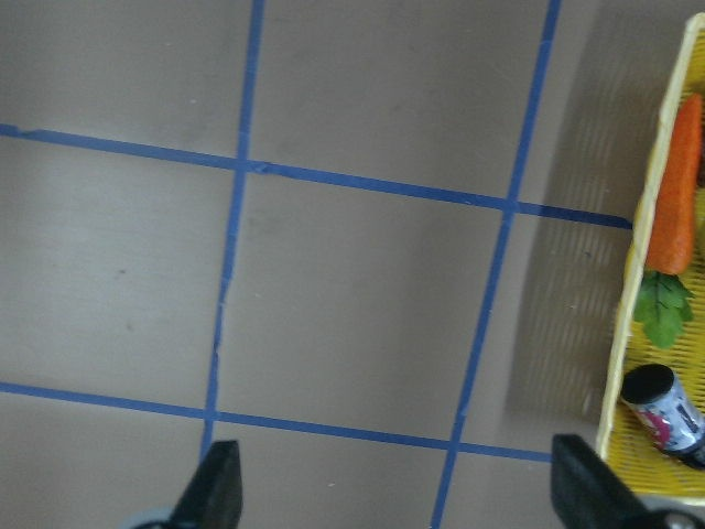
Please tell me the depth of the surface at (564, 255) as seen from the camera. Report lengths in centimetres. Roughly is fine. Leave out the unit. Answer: 46
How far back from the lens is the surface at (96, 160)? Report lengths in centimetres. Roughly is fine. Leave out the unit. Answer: 44
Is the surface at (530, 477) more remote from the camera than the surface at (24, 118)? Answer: yes
